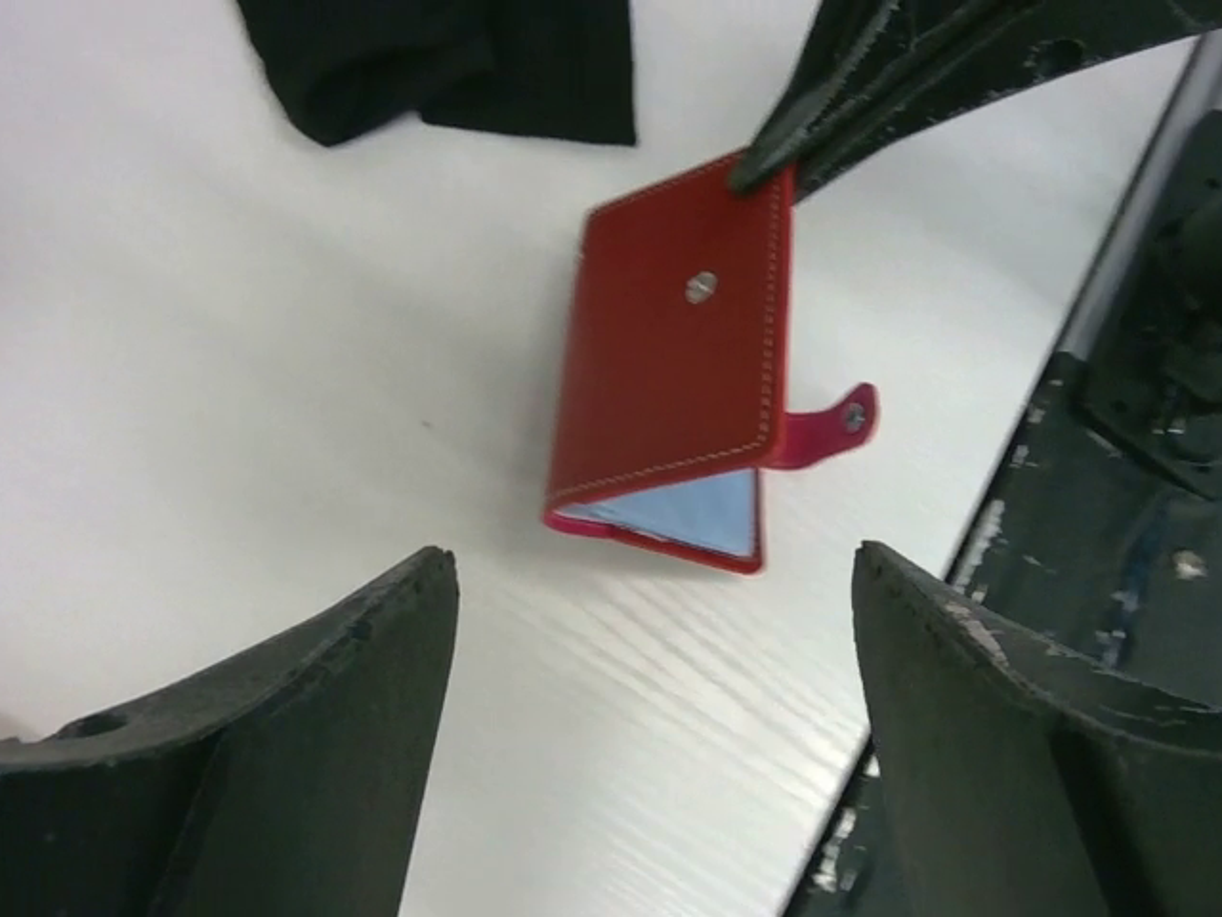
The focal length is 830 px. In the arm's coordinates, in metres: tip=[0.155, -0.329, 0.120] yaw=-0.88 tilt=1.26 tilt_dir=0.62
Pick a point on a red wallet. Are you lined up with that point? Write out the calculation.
Red wallet: pixel (676, 425)
Where the gripper would land, going straight down: (580, 651)
Error right in the picture ≈ 0.011 m
Error up in the picture ≈ 0.040 m
Picture right, in the arm's axes = (cos(yaw), sin(yaw)) = (cos(-0.88), sin(-0.88)) = (0.637, -0.771)
Picture up, in the arm's axes = (-sin(yaw), cos(yaw)) = (0.771, 0.637)
Move = error right × picture right + error up × picture up = 0.011 × (0.637, -0.771) + 0.040 × (0.771, 0.637) = (0.038, 0.017) m
Target = tip + move = (0.155, -0.329) + (0.038, 0.017) = (0.193, -0.312) m
Distance to move = √(0.038² + 0.017²) = 0.042 m
Lined up (within 0.02 m)? 0.042 ≥ 0.02, so no
